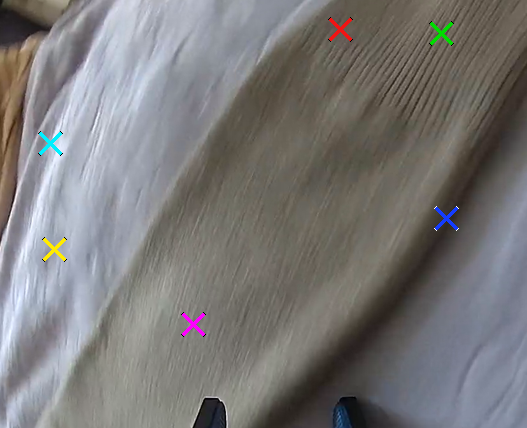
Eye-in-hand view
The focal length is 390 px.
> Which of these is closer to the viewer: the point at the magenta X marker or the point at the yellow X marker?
point at the magenta X marker
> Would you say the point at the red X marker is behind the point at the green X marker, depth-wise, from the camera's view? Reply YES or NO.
YES
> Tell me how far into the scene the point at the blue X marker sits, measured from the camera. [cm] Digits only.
10.4
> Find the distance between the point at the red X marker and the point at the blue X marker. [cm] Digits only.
8.3
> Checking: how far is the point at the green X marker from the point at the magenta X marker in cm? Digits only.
15.1
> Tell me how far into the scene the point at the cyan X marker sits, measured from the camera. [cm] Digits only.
32.8
